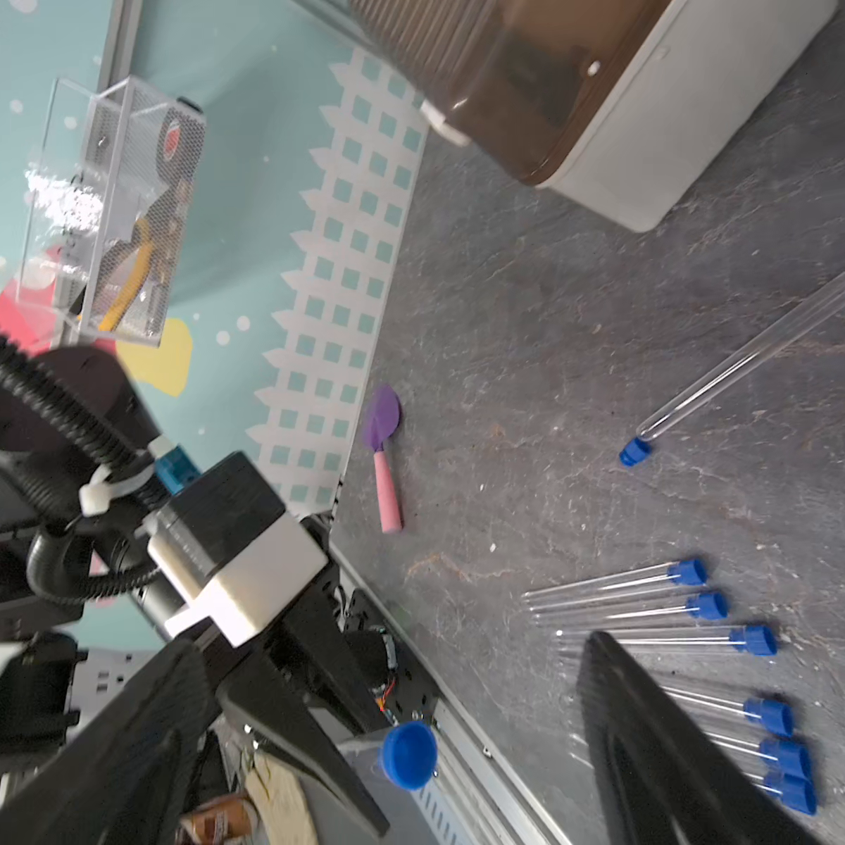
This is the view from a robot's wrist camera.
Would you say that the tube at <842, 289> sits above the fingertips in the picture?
Yes
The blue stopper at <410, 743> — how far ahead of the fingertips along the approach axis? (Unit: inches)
About 0.9 in
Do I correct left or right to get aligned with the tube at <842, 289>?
Right
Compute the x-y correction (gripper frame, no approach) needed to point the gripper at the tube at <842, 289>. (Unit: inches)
10.5 in right, 0.9 in up
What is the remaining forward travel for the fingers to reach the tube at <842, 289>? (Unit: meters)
About 0.217 m
